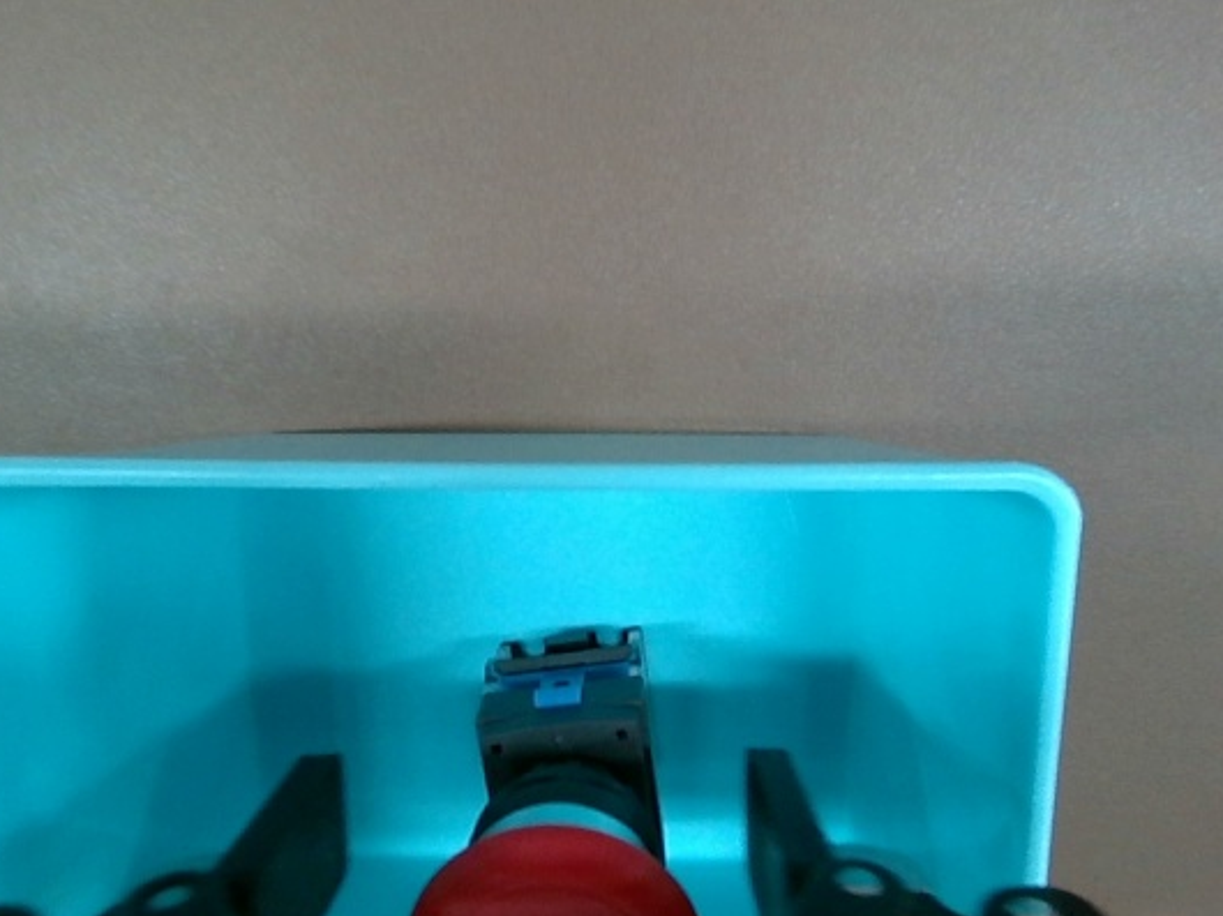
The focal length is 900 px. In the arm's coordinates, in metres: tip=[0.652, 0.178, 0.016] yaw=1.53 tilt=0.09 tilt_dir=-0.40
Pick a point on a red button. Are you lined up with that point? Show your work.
Red button: pixel (545, 907)
Where the gripper would land: (557, 727)
Gap right in the picture ≈ 0.005 m
Gap up in the picture ≈ 0.018 m, ignoring height (the point only appears below the landing spot because of the viewpoint)
Picture right, in the arm's axes = (cos(yaw), sin(yaw)) = (cos(1.53), sin(1.53)) = (0.041, 0.999)
Picture up, in the arm's axes = (-sin(yaw), cos(yaw)) = (-0.999, 0.041)
Move = gap right × picture right + gap up × picture up = 0.005 × (0.041, 0.999) + 0.018 × (-0.999, 0.041) = (-0.018, 0.006) m
Goal = tip + move = (0.652, 0.178) + (-0.018, 0.006) = (0.634, 0.184) m
Length of the move = √((-0.018)² + 0.006²) = 0.019 m
Lined up (within 0.02 m)? 0.019 < 0.02, so yes
